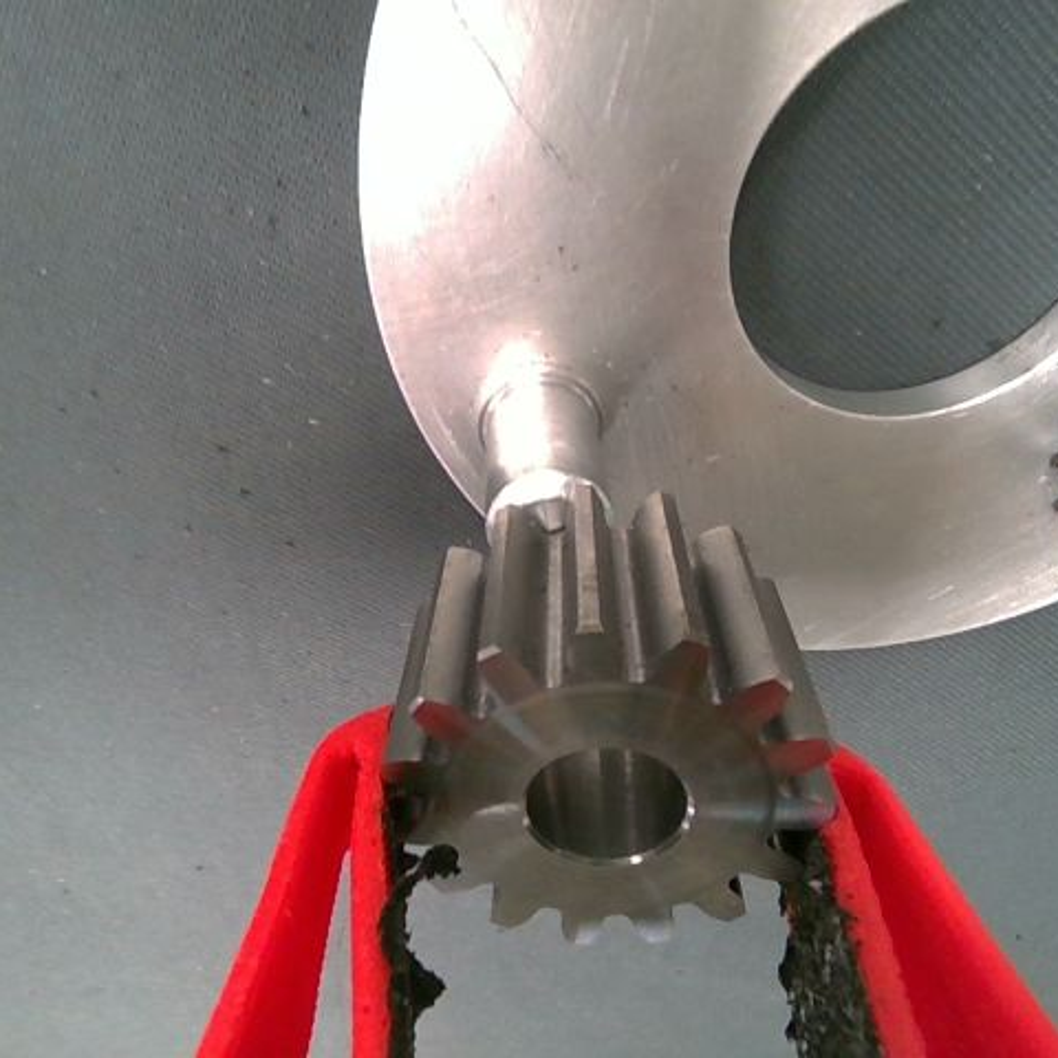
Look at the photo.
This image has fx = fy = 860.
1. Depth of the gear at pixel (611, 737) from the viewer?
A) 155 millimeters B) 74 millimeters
B
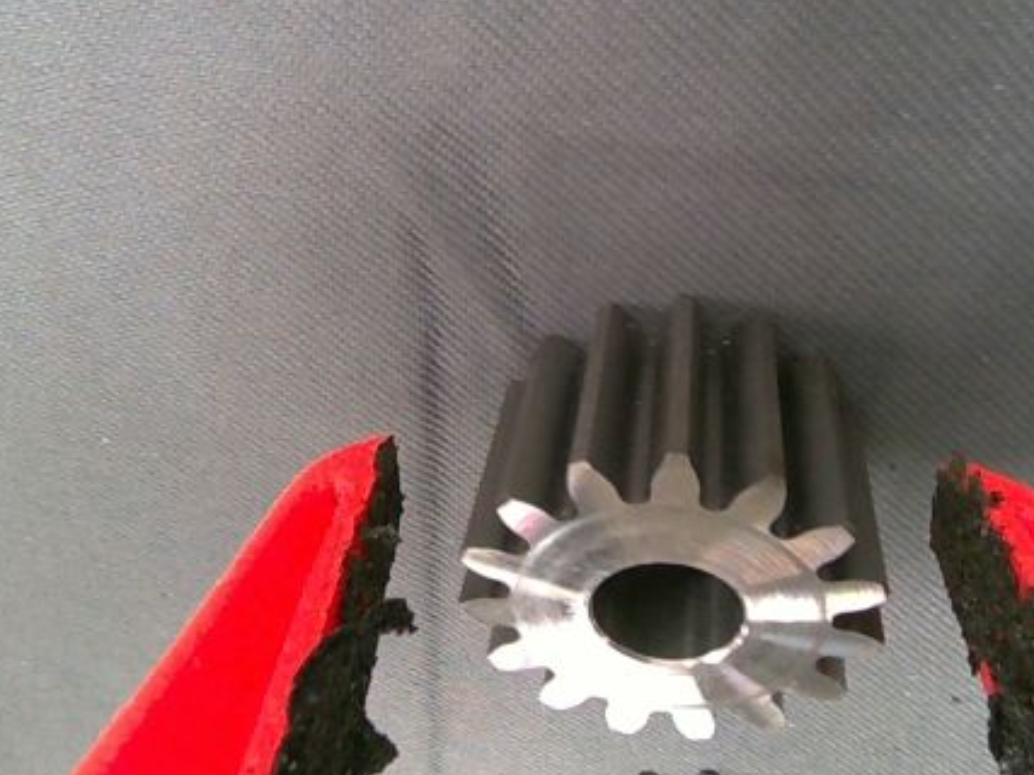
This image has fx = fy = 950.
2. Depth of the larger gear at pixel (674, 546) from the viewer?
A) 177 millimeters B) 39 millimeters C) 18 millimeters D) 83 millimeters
D
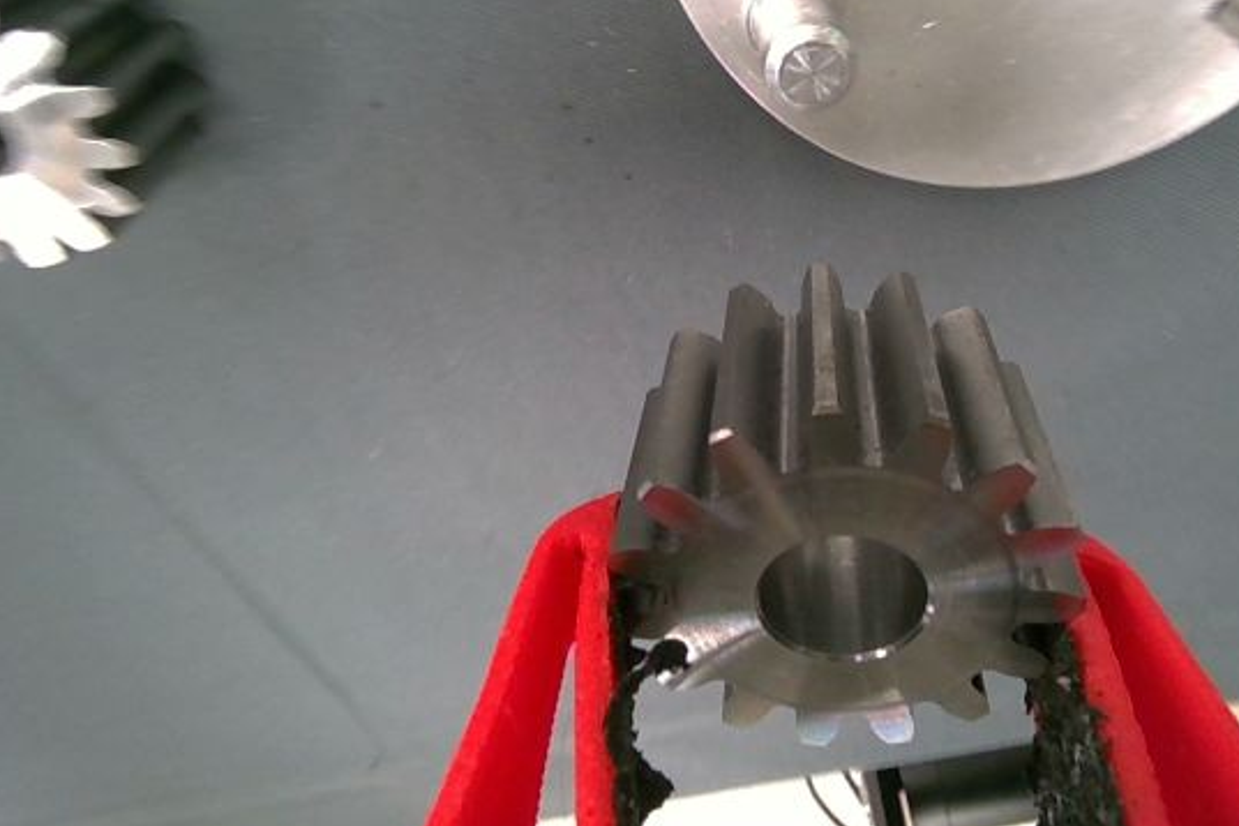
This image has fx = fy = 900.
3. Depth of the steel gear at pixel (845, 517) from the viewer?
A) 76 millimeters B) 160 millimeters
A
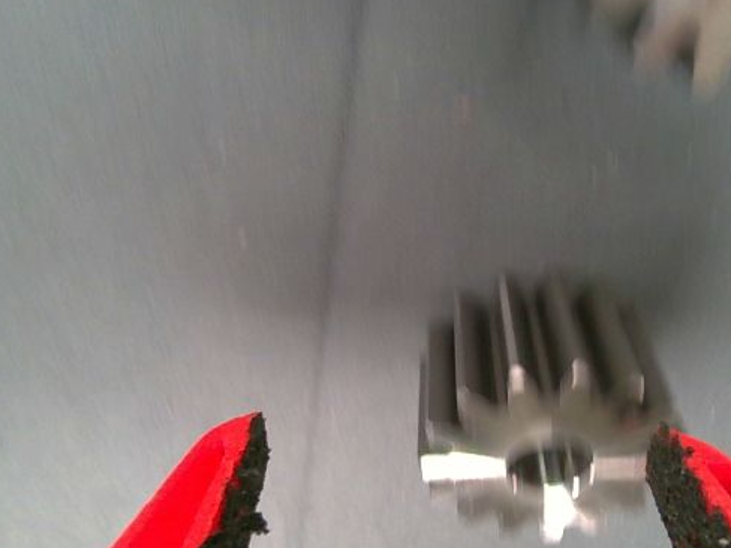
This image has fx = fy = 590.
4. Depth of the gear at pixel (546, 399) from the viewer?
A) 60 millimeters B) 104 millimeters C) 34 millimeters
B
